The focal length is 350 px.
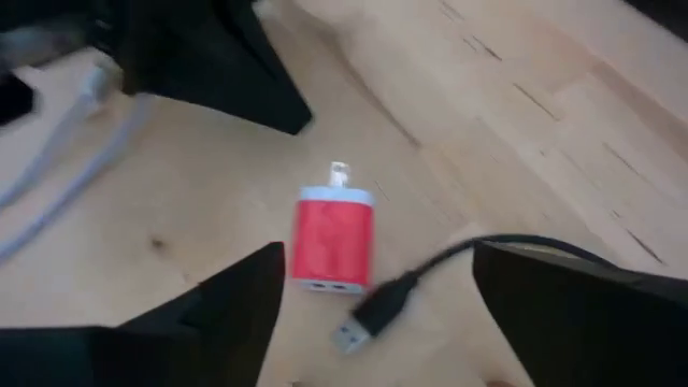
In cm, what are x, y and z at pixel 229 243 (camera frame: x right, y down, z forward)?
(-5.6, 2.3, 16.8)

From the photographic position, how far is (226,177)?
0.599 ft

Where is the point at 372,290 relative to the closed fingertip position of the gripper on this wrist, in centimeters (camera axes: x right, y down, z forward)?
(0.2, 2.4, 4.7)

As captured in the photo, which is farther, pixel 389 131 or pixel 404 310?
pixel 389 131

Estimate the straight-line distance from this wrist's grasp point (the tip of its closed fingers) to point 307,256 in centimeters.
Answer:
3.5

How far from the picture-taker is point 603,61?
0.207 metres

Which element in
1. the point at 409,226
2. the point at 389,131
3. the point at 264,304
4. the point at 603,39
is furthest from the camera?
the point at 603,39

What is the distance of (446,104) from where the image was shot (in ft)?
0.648

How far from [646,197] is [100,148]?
288 mm

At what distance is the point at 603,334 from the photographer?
6.0 cm

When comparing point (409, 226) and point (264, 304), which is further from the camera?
point (409, 226)

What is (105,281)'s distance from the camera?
162mm

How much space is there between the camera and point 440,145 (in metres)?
0.187

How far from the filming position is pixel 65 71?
0.711ft

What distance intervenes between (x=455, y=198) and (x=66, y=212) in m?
0.199

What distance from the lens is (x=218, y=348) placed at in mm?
62

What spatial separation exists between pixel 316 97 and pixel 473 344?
0.493 ft

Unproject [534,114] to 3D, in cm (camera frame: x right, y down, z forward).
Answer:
(10.6, -4.5, 19.3)

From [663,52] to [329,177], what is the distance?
0.708 feet

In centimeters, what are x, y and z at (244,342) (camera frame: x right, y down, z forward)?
(-2.1, 3.1, 7.4)

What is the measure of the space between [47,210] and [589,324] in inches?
9.03

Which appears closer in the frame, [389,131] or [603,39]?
[389,131]

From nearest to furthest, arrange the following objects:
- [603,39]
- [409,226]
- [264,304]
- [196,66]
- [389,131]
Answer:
1. [264,304]
2. [196,66]
3. [409,226]
4. [389,131]
5. [603,39]

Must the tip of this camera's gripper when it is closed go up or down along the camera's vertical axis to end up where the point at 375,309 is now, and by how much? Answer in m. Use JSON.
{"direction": "down", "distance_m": 0.029}

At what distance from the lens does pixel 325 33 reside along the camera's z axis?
8.79 inches

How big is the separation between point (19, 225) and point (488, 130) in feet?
0.817

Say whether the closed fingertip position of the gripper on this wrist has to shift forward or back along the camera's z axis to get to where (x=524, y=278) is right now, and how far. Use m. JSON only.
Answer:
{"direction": "back", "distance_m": 0.028}
